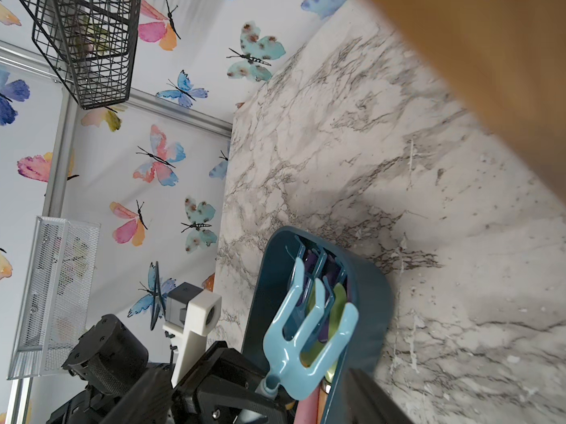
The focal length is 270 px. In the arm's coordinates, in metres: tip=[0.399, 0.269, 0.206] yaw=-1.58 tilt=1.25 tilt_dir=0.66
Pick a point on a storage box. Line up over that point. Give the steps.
Storage box: pixel (373, 311)
Where the gripper would land: (507, 371)
Error right in the image ~ -0.064 m
Error up in the image ~ 0.040 m
Image right, in the arm's axes = (cos(yaw), sin(yaw)) = (cos(-1.58), sin(-1.58)) = (-0.009, -1.000)
Image up, in the arm's axes = (-sin(yaw), cos(yaw)) = (1.000, -0.009)
Move = error right * image right + error up * image up = -0.064 * (-0.009, -1.000) + 0.040 * (1.000, -0.009) = (0.041, 0.064) m
Target = tip + move = (0.399, 0.269) + (0.041, 0.064) = (0.440, 0.333) m
Length of the move = sqrt(0.041**2 + 0.064**2) = 0.076 m
Lined up to begin with (within 0.02 m)? 0.076 >= 0.02, so no
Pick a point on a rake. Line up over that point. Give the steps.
Rake: pixel (298, 344)
Where the gripper would land: (507, 371)
Error right in the image ~ -0.099 m
Error up in the image ~ 0.016 m
Image right, in the arm's axes = (cos(yaw), sin(yaw)) = (cos(-1.58), sin(-1.58)) = (-0.009, -1.000)
Image up, in the arm's axes = (-sin(yaw), cos(yaw)) = (1.000, -0.009)
Move = error right * image right + error up * image up = -0.099 * (-0.009, -1.000) + 0.016 * (1.000, -0.009) = (0.017, 0.099) m
Target = tip + move = (0.399, 0.269) + (0.017, 0.099) = (0.416, 0.368) m
Length of the move = sqrt(0.017**2 + 0.099**2) = 0.100 m
Lined up to begin with (within 0.02 m)? 0.100 >= 0.02, so no
